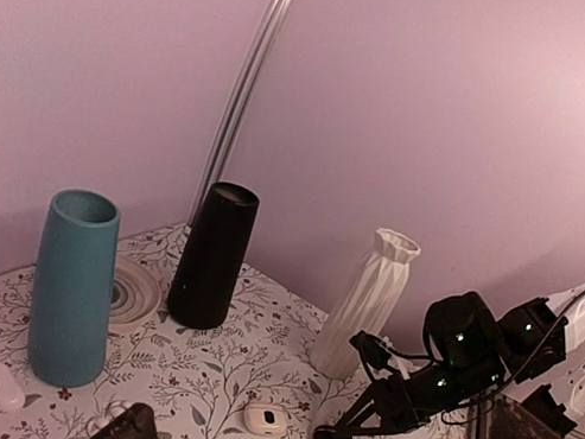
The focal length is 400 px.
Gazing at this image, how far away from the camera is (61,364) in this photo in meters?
0.37

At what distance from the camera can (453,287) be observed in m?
0.71

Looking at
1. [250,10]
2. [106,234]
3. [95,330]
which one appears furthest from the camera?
[250,10]

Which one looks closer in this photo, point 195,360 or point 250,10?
point 195,360

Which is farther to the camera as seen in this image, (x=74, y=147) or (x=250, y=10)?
(x=250, y=10)

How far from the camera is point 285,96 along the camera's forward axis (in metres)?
0.80

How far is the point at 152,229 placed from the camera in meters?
0.81

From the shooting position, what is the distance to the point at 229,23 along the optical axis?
691 millimetres

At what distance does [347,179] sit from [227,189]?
0.30 metres

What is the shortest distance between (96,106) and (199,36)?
225 mm

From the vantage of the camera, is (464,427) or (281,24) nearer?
(464,427)

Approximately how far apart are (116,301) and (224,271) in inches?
6.76

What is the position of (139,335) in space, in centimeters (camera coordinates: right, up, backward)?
(-21.6, -16.0, -52.6)

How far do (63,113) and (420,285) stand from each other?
67.5cm

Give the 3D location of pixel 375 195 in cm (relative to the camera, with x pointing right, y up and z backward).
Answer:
(15.7, 4.6, -75.3)

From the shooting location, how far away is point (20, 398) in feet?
1.10

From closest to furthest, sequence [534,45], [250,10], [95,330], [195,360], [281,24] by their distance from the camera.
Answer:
[95,330] < [195,360] < [534,45] < [250,10] < [281,24]

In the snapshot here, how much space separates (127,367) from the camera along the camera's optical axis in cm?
46.4

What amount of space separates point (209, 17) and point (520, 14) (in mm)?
551

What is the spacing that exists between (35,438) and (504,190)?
0.77 metres

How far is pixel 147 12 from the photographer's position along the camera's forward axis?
1.705 ft

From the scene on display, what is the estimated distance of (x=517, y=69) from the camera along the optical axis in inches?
23.59

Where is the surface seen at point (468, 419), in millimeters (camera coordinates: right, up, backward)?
(302, -351, -602)
